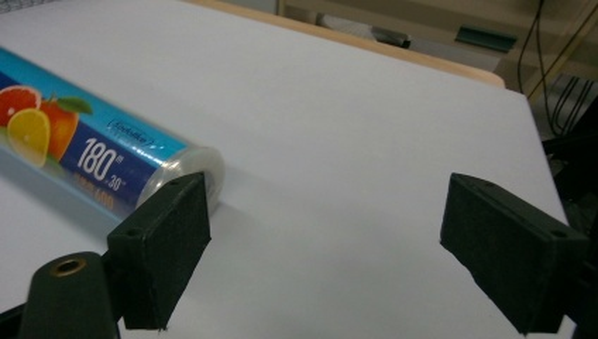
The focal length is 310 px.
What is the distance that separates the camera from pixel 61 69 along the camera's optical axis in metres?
0.287

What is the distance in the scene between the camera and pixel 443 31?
1.190m

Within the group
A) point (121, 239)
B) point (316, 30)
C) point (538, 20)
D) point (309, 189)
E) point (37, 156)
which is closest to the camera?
point (121, 239)

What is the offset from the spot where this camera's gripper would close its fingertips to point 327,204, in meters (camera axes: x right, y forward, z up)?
(0.011, 0.093, -0.017)

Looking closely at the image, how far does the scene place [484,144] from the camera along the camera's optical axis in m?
0.274

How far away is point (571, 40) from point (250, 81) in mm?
1276

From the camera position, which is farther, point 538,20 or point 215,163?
point 538,20

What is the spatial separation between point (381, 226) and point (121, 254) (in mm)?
163

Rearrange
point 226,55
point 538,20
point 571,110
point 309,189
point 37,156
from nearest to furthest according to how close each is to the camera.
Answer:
point 37,156 → point 309,189 → point 226,55 → point 538,20 → point 571,110

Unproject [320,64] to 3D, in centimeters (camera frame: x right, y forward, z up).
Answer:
(2.6, 35.2, 12.0)

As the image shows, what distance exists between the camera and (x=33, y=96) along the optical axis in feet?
0.528

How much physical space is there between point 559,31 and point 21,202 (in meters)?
1.451

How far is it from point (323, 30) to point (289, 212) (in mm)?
378

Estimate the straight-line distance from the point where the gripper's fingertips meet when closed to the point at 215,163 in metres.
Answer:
0.072

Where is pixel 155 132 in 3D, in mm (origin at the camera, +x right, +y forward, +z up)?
(-70, 150, 18)

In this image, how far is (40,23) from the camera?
1.151 feet

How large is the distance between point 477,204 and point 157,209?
3.21 inches

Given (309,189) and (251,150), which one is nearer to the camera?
(309,189)

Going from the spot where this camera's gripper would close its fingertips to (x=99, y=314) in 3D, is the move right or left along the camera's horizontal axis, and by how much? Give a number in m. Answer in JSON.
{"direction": "left", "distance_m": 0.040}

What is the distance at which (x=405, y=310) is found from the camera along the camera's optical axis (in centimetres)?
16.0

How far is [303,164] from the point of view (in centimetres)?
23.0

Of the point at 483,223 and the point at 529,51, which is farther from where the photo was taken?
the point at 529,51

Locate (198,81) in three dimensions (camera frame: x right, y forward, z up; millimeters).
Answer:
(-98, 298, 86)

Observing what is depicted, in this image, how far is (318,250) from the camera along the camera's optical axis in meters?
0.179

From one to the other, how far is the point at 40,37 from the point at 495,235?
1.447 ft

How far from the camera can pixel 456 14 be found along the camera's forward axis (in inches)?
44.82

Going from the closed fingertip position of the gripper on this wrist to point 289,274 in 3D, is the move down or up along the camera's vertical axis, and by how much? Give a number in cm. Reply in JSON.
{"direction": "down", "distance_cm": 5.1}
